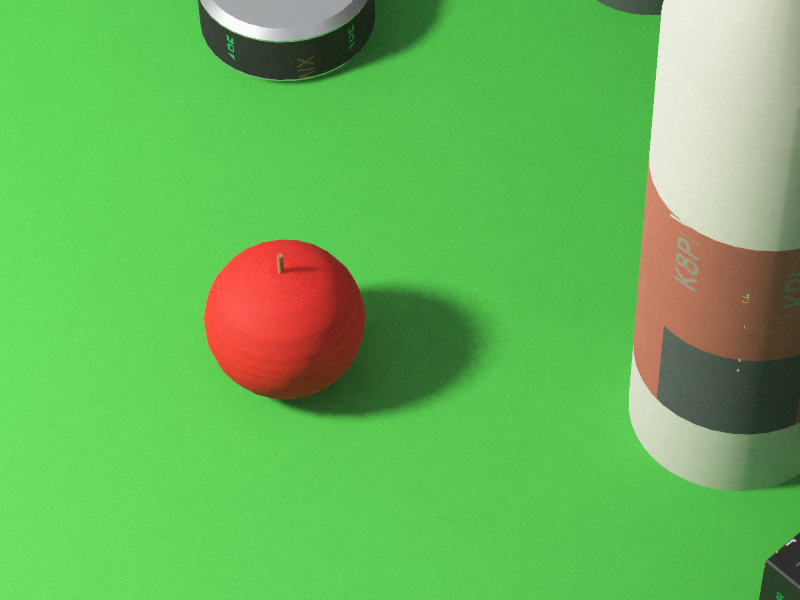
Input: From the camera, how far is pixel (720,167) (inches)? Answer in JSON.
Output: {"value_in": 37.7}
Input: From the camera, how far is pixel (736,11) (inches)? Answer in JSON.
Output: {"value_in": 36.2}
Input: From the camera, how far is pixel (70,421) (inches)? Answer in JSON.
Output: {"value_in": 44.6}
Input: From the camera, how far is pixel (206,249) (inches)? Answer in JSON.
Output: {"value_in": 47.0}
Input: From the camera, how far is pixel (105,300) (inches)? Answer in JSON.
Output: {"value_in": 46.3}
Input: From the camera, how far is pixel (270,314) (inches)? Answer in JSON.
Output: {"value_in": 43.0}
